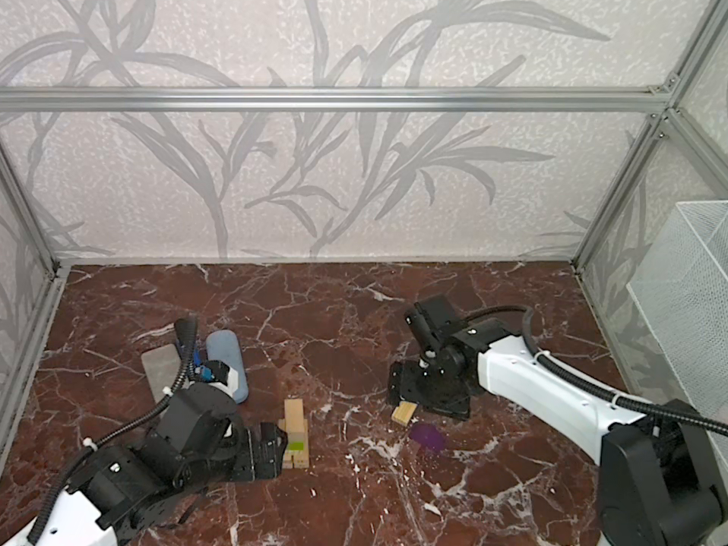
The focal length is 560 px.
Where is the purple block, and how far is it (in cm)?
(428, 435), 95.5 cm
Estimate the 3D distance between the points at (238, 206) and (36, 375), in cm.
51.8
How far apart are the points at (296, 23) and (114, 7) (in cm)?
28.5
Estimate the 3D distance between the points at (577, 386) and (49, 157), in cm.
98.4
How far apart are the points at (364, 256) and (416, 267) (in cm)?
11.8
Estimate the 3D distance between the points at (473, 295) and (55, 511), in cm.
94.0
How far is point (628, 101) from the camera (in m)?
0.97
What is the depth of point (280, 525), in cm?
87.6
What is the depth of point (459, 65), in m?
0.95
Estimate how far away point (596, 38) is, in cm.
91.1
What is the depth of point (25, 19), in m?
0.88
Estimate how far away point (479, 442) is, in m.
0.97
